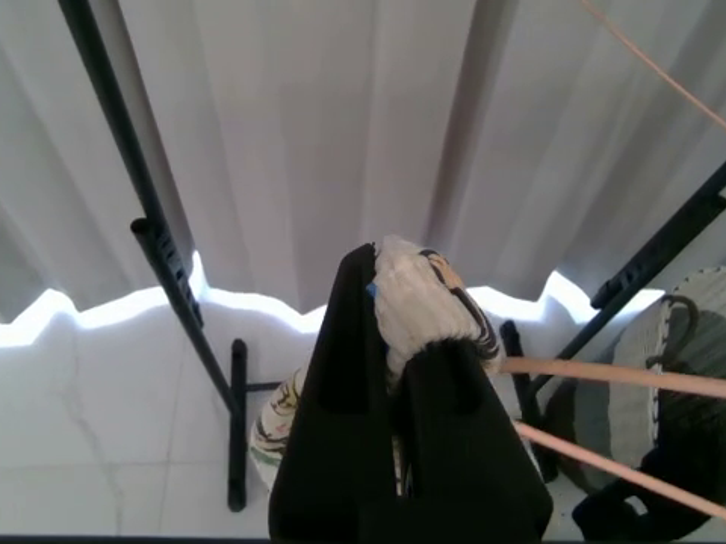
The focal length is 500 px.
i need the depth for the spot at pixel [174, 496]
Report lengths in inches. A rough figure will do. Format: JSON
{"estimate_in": 41}
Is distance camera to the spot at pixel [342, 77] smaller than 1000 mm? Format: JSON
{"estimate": true}
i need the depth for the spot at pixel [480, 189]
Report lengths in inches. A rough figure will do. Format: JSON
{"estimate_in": 42}
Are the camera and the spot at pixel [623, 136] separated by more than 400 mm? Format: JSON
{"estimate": true}
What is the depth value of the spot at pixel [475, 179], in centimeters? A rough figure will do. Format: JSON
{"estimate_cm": 104}
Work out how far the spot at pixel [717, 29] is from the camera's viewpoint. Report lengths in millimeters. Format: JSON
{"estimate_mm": 819}
